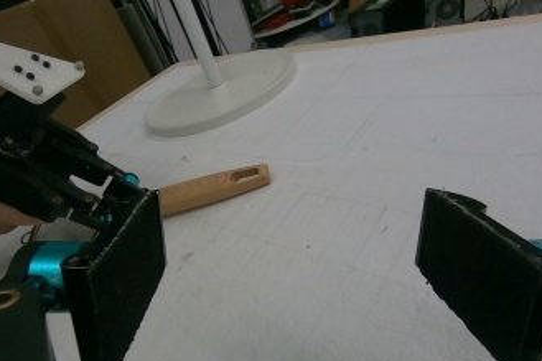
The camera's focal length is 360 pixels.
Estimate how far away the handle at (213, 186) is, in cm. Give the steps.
True span ≈ 2.2 cm
Endpoints: (210, 175), (218, 202)
Span in pixels = √((218 − 210)² + (202 − 175)²) = 28 px
Distance = focal length × true span ÷ span in pixels = 360 × 2.2 ÷ 28 = 28.3 cm
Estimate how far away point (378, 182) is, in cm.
23.1
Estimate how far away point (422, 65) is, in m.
0.336
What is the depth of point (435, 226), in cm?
8.8
